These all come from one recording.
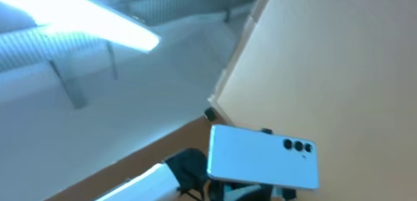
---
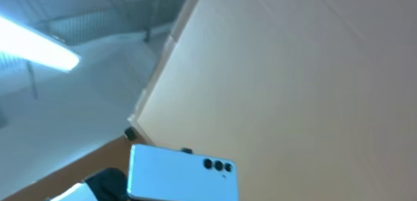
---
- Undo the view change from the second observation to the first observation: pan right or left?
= right
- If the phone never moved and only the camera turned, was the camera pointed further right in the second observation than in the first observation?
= yes
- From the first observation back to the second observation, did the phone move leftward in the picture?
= yes
